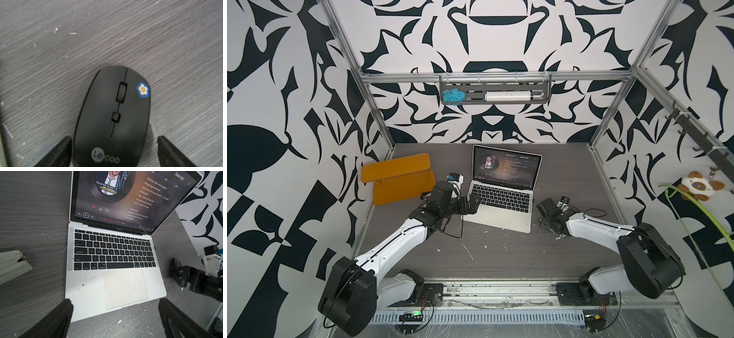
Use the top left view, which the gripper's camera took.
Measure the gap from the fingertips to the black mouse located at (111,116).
0.031 m
